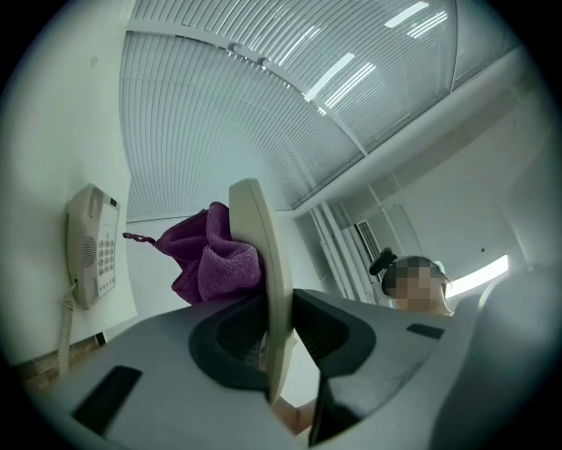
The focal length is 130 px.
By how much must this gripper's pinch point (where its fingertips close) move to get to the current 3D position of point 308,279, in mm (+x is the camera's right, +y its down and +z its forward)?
(358, 722, 1640)

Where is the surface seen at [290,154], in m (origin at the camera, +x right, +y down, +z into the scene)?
(0.051, -0.457, 0.802)

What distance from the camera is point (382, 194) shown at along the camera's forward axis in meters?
1.787

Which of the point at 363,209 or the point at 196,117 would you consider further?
the point at 363,209

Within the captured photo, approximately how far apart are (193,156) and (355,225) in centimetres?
185.6

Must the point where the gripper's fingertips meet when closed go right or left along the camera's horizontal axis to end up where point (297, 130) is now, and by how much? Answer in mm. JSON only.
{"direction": "right", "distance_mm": 73}

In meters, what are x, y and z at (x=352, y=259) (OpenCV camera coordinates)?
(0.974, 0.491, 1.685)

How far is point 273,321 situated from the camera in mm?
85

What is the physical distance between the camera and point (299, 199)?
1573mm

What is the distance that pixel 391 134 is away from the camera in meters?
0.842

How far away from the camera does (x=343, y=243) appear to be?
1.726m

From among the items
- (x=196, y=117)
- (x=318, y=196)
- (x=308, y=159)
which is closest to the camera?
(x=196, y=117)

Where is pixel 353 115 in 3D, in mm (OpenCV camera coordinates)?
(429, -658, 610)

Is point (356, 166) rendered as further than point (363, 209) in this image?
No

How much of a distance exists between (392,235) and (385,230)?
11.5 cm

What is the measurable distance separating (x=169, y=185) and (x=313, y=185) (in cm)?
126.8

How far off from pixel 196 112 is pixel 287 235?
5.277 ft

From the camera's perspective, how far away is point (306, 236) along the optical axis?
2.099 meters

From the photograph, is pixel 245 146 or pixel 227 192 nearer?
pixel 245 146

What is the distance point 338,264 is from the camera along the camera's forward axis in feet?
5.780

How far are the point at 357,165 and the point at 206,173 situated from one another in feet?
4.337

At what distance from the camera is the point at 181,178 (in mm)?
618

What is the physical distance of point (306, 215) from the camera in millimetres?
2252

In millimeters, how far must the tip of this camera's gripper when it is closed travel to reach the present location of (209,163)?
750

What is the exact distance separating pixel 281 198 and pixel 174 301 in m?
1.297

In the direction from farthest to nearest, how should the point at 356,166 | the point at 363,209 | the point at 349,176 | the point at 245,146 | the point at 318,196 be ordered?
1. the point at 363,209
2. the point at 318,196
3. the point at 349,176
4. the point at 356,166
5. the point at 245,146

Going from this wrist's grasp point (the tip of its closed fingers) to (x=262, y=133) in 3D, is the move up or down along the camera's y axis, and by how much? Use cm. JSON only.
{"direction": "up", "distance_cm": 50.9}
